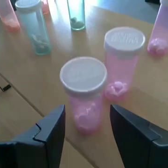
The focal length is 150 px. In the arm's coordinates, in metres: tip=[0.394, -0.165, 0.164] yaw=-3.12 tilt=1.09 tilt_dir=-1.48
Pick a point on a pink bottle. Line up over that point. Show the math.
Pink bottle: at (83, 93)
Going straight down, the gripper lands at: (90, 109)
Error right in the image ~ -0.002 m
Error up in the image ~ -0.011 m, after correcting for the viewing angle (in raw pixels, the point is above the landing spot)
Image right, in the arm's axes = (cos(yaw), sin(yaw)) = (cos(-3.12), sin(-3.12)) = (-1.000, -0.022)
Image up, in the arm's axes = (-sin(yaw), cos(yaw)) = (0.022, -1.000)
Move = error right * image right + error up * image up = -0.002 * (-1.000, -0.022) + (-0.011) * (0.022, -1.000) = (0.002, 0.011) m
New position = tip + move = (0.394, -0.165) + (0.002, 0.011) = (0.396, -0.154) m
Distance to move = sqrt(0.002**2 + 0.011**2) = 0.011 m
Already lined up (within 0.02 m)? 0.011 < 0.02, so yes
